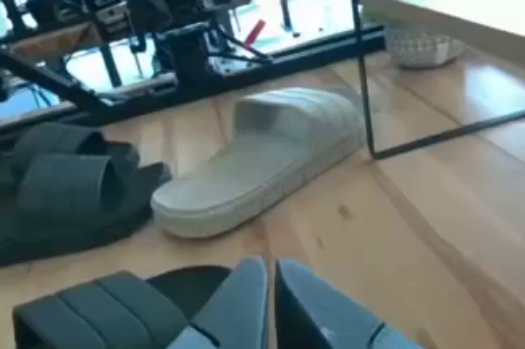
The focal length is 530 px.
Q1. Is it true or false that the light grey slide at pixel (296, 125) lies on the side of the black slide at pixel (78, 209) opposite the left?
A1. True

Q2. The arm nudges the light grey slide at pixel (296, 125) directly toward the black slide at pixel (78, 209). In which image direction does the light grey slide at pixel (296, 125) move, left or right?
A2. Left

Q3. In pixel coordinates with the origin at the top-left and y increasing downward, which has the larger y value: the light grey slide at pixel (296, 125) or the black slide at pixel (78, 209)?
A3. The black slide

